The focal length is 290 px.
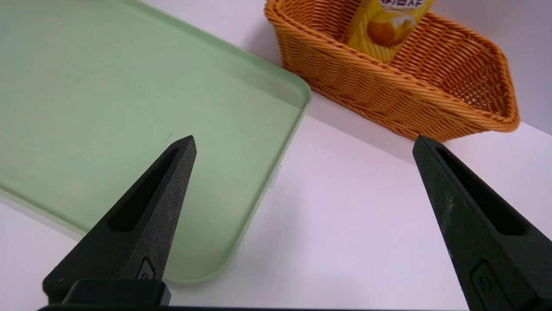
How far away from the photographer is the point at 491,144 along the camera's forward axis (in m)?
0.398

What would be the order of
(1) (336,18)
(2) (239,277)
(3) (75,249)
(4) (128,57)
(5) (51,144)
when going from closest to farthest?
(3) (75,249), (2) (239,277), (5) (51,144), (4) (128,57), (1) (336,18)

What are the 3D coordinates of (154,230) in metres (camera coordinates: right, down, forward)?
(-0.034, 0.021, 0.079)

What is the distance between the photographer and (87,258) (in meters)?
0.064

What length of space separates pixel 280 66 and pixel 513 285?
35.7 centimetres

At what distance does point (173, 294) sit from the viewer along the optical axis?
20.5cm

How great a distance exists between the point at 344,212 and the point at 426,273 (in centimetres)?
9.2

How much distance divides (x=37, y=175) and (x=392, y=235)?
315 millimetres

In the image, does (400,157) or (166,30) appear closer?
(400,157)

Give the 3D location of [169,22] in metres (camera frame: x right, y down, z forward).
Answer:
(-0.137, -0.172, 0.371)

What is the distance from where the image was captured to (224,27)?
0.405 meters

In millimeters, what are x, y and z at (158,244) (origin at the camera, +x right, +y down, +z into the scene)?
(-34, 25, 81)

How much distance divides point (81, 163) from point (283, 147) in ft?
0.601

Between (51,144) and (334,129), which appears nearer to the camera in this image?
(51,144)

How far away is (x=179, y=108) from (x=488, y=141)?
1.367 feet

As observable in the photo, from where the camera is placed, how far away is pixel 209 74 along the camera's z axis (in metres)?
0.339

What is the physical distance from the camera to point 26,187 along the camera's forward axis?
8.74 inches

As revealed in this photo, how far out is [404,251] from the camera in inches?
10.56

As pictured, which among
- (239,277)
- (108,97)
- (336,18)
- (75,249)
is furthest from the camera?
(336,18)

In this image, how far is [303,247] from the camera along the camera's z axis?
9.75 inches

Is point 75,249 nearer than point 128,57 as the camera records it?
Yes

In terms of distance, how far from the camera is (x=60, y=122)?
260 millimetres

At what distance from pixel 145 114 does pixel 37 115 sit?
0.090m
